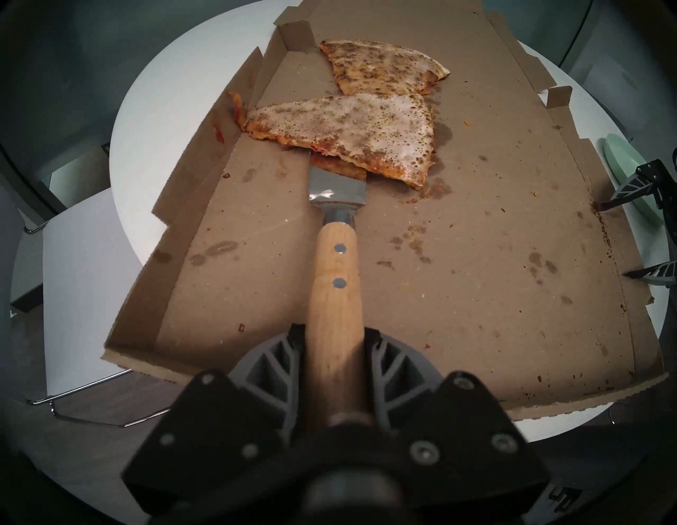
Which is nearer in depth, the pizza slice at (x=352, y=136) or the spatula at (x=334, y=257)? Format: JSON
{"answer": "spatula"}
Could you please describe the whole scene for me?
A black and grey gripper holds a wooden-handled server with a metal blade, which reaches under a slice of pizza in an open cardboard box. Another slice lies just behind it, and the box, marked with grease stains, sits on a round white table. A white chair stands to the left, and part of a second gripper and a pale green plate are visible on the right.
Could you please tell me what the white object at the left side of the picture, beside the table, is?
A white chair
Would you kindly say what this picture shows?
A gripper is using a wooden-handled server to reach under a slice of pizza in an open cardboard box on a white table.
